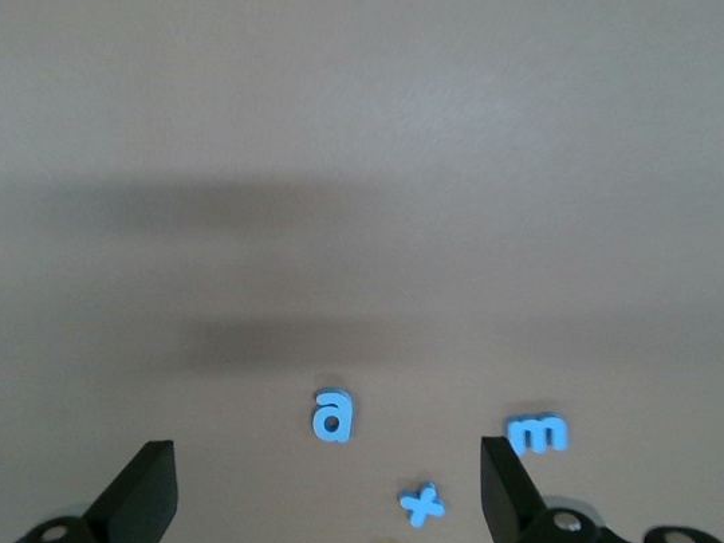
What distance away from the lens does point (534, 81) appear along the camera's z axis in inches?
11.44

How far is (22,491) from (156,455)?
0.278 meters

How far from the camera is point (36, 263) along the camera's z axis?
30.6 cm

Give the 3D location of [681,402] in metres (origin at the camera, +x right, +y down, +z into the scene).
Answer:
(0.208, 0.085, 0.336)

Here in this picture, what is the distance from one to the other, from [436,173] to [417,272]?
0.197 ft

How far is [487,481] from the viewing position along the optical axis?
5.40 inches

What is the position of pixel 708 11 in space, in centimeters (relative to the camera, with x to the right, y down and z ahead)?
(19.4, -14.6, 28.4)

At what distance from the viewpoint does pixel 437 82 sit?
0.290 meters

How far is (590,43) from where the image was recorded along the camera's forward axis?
0.941 ft

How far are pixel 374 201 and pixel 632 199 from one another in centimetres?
15.4

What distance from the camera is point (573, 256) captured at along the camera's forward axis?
0.314 metres

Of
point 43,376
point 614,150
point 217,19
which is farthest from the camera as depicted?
point 43,376

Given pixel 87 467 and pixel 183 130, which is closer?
pixel 183 130

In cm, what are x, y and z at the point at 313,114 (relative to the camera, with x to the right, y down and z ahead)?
(-2.8, -8.9, 29.2)

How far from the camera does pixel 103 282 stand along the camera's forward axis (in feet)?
1.016

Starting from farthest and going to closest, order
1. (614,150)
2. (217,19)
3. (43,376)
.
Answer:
1. (43,376)
2. (614,150)
3. (217,19)

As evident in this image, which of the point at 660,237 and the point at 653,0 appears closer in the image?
the point at 653,0

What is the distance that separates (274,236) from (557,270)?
17.2 cm

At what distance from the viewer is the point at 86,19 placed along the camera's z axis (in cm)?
27.8

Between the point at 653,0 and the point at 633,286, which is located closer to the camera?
the point at 653,0

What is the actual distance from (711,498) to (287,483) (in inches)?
11.25

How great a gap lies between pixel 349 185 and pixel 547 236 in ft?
0.403

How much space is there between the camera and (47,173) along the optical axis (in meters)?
0.295
